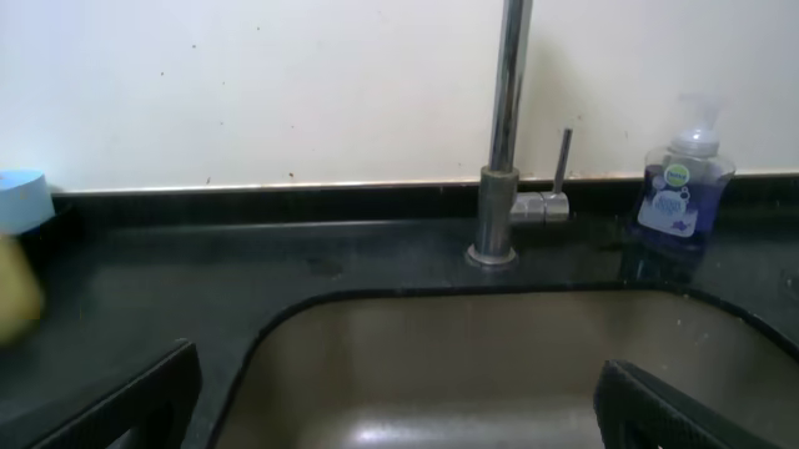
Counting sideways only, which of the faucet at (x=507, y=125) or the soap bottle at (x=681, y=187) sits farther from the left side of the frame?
The soap bottle.
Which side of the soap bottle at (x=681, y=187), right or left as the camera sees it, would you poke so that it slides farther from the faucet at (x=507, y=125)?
Left.
